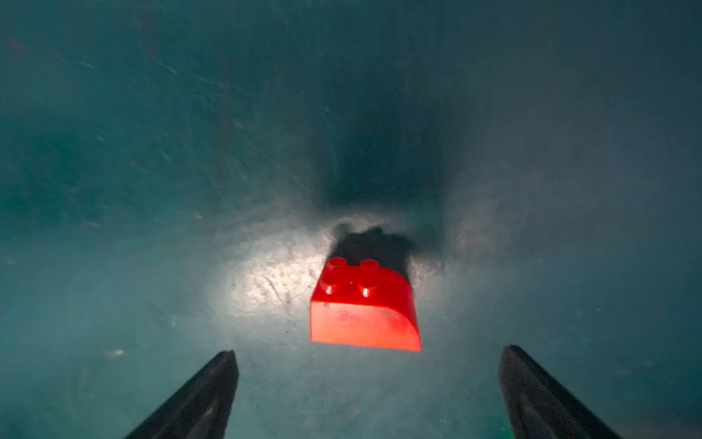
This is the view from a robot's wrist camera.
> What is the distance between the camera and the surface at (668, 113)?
approximately 10.9 cm
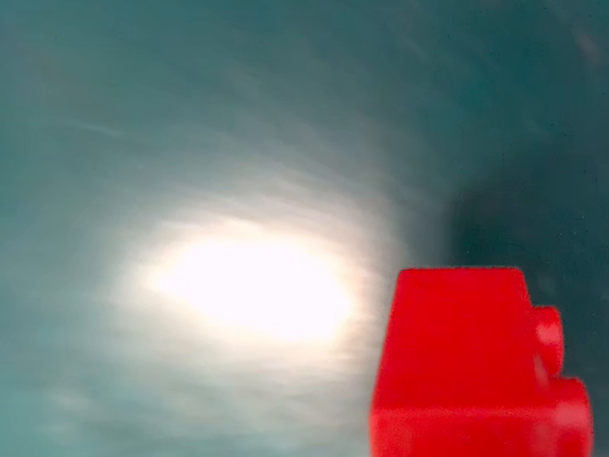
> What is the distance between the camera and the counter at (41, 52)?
approximately 10.7 cm
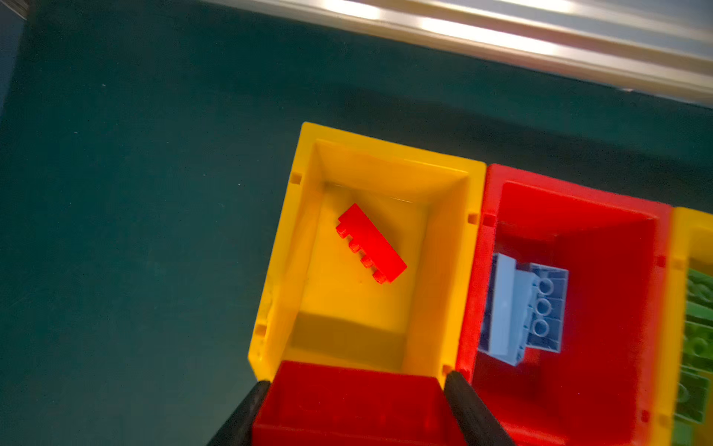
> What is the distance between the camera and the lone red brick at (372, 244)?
approximately 20.6 cm
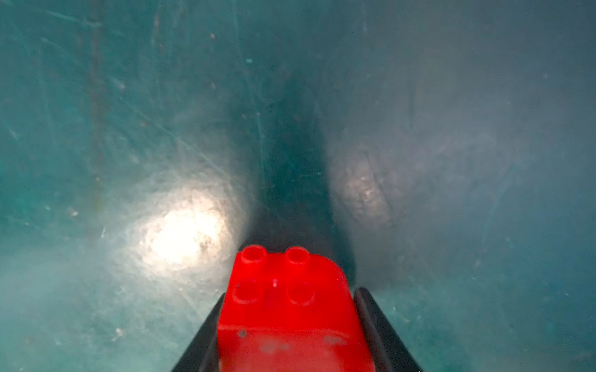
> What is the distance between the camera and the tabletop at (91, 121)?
approximately 7.4 cm
